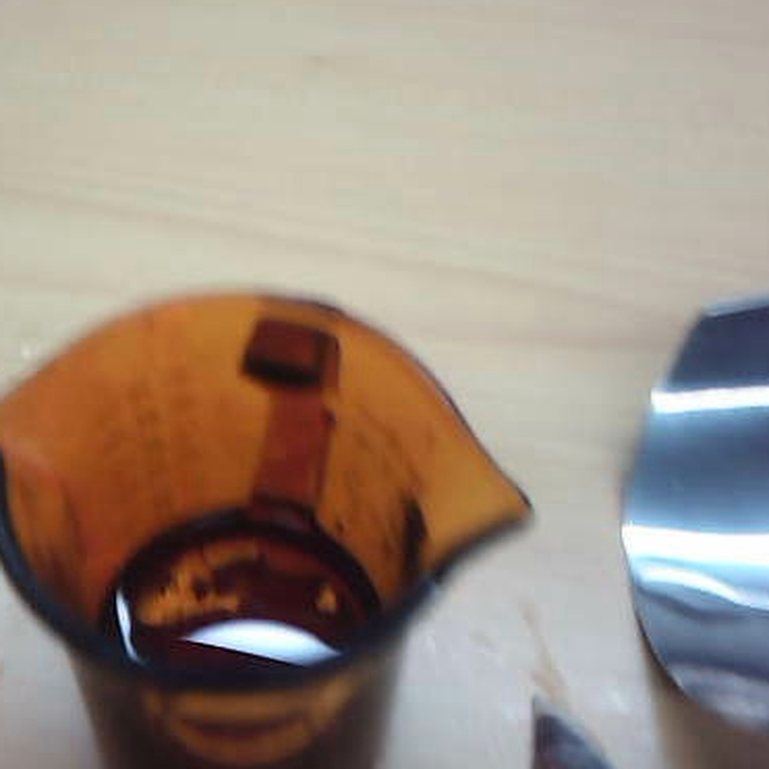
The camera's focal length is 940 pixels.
- With the gripper at the image centre, which of its sides is more likely to bump the cup, right or left?
- Left
- If the cup were pushed a little toward the left edge of the frame, would it get farther from the centre?
- Yes
